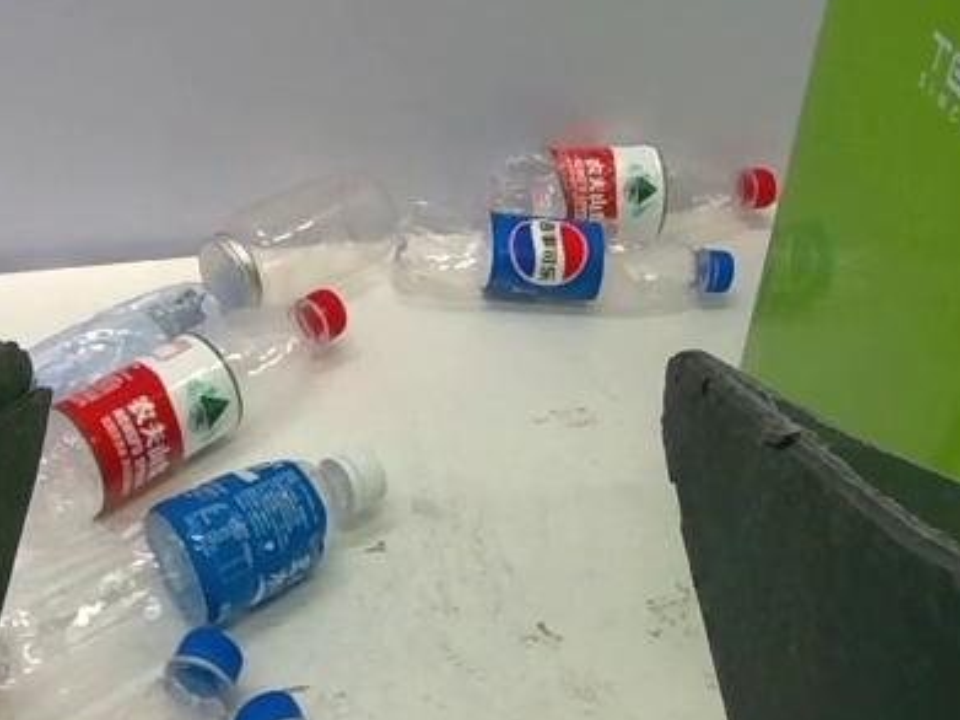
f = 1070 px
[request] Answer right or left: where is the label at x=160, y=406 relative to the blue-capped bottle at x=521, y=259 in the photo? Return JSON.
[reply] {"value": "left"}
[request] With the gripper camera view in mind, would the blue-capped bottle at x=521, y=259 be wider than 6 inches? Return JSON.
[reply] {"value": false}
[request] Image-space vertical direction needed to move the label at x=160, y=406 onto the blue-capped bottle at x=521, y=259: up or down? Return JSON.
[reply] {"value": "up"}
[request] Does the label at x=160, y=406 measure wider than 1 inch? Return JSON.
[reply] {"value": true}
